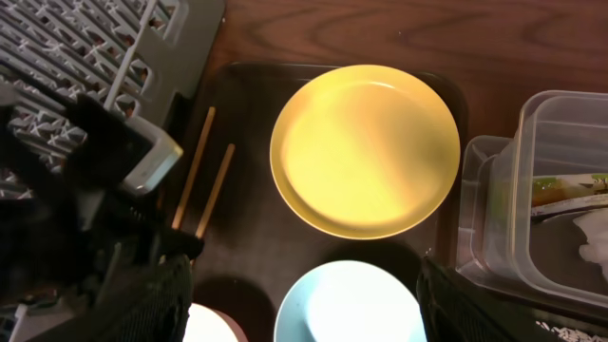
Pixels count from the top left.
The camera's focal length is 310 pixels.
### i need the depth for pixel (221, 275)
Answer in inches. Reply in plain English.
The camera sees pixel (221, 275) at a depth of 12.4 inches.

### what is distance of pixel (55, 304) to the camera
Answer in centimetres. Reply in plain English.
From the lens, pixel (55, 304) is about 26.4 centimetres away.

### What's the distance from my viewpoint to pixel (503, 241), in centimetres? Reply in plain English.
Looking through the camera, pixel (503, 241) is about 21.0 centimetres away.

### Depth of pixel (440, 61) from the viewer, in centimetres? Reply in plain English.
The range from the camera to pixel (440, 61) is 34.0 centimetres.

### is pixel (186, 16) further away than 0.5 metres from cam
No

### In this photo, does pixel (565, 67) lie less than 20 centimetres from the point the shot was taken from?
No

